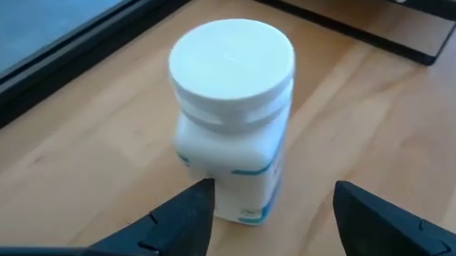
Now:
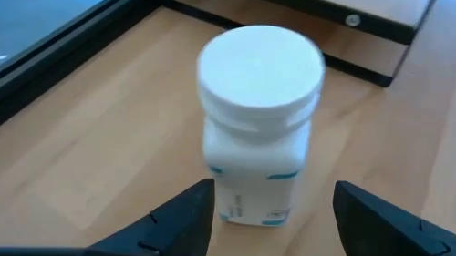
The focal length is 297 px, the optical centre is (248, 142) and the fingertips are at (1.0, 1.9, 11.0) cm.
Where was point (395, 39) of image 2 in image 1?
[442, 15]
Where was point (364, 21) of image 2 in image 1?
out of view
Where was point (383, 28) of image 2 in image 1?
[431, 4]
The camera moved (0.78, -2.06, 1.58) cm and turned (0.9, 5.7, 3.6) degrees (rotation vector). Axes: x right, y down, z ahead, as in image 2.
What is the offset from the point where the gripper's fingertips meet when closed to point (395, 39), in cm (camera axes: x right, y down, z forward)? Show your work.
In image 1: (442, 15)
Lens distortion: small
With the camera's turn undone = (442, 15) rotated by (-0.9, -5.7, -3.6) degrees = (394, 17)
Parallax in y = 17 − 39 = -22 px
Pixels from centre = 17 − 142 = -125 px
Depth = (focal length × move down − pixels from centre × move ahead) / parallax = (297 × (-2.06) − (-125) × 1.58) / (-22) = (-611.82 − (-197.5)) / (-22) = -414.32 / (-22) = 18.8 cm
Right of the camera = (x − centre x) × depth / focal length = (395 − 248) × 18.8 / 297 = 9.3 cm
Down from the camera = (y − centre y) × depth / focal length = (39 − 142) × 18.8 / 297 = -6.5 cm
From the fingertips = (right, down, depth) − fingertips = (9.3, -6.5, 18.8) − (1.0, 1.9, 11.0) = (8.3, -8.4, 7.8) cm
Between the fingers? no
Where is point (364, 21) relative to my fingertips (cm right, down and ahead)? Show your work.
In image 1: out of view, so can't triangulate
Depth ≈ 18.4 cm
Right of the camera ≈ 7.3 cm
Down from the camera ≈ -7.6 cm
From the fingertips = (right, down, depth) − fingertips = (7.3, -7.6, 18.4) − (1.0, 1.9, 11.0) = (6.3, -9.5, 7.4) cm
Between the fingers? no
